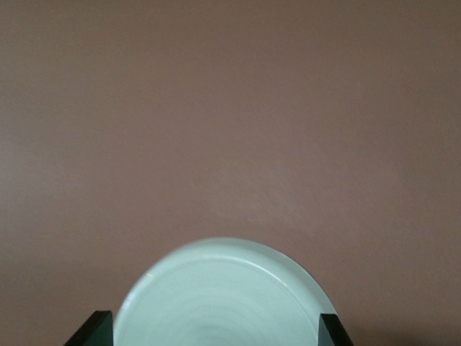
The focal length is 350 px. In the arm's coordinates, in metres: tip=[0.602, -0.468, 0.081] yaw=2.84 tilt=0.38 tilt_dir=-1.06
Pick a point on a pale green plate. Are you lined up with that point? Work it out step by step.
Pale green plate: pixel (218, 323)
Going straight down, the gripper lands at: (254, 297)
Offset right in the image ≈ -0.026 m
Offset up in the image ≈ -0.018 m
Image right, in the arm's axes = (cos(yaw), sin(yaw)) = (cos(2.84), sin(2.84)) = (-0.955, 0.297)
Image up, in the arm's axes = (-sin(yaw), cos(yaw)) = (-0.297, -0.955)
Move = offset right × image right + offset up × image up = -0.026 × (-0.955, 0.297) + (-0.018) × (-0.297, -0.955) = (0.030, 0.009) m
Goal = tip + move = (0.602, -0.468) + (0.030, 0.009) = (0.632, -0.459) m
Distance to move = √(0.030² + 0.009²) = 0.031 m
Lined up (within 0.02 m)? 0.031 ≥ 0.02, so no
